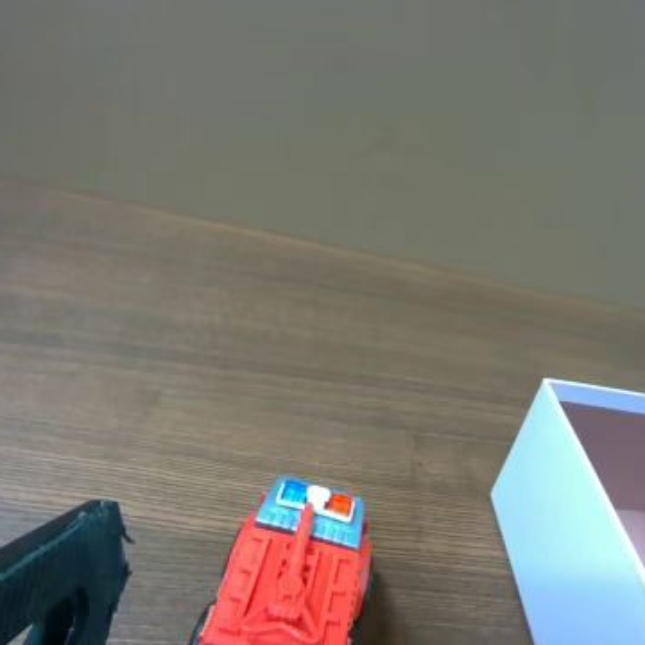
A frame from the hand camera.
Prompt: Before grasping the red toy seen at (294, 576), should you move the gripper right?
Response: No

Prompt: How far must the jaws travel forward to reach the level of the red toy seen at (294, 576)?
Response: Around 69 mm to go.

